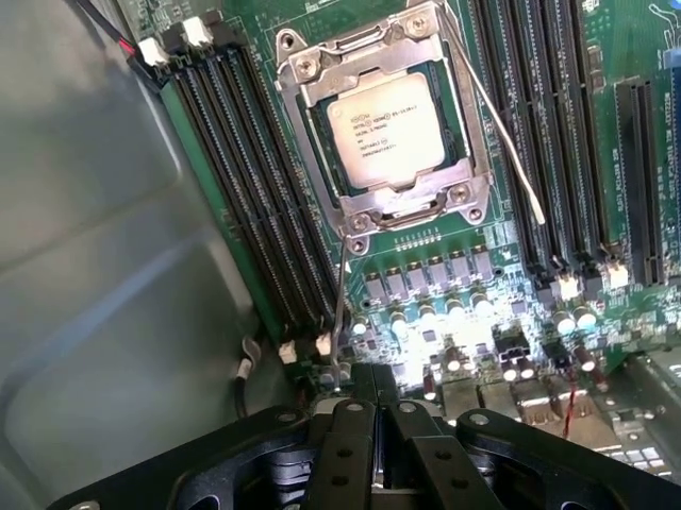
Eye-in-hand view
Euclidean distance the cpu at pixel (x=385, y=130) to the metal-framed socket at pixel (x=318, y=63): 3.8 cm.
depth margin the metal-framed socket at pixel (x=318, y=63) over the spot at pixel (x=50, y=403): 6.3 cm.
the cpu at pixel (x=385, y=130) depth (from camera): 17.5 cm.
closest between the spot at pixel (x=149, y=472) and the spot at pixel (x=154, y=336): The spot at pixel (x=149, y=472).
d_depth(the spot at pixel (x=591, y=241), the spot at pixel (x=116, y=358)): 5.6 cm.
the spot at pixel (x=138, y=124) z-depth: 17.3 cm.
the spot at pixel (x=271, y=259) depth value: 21.3 cm.
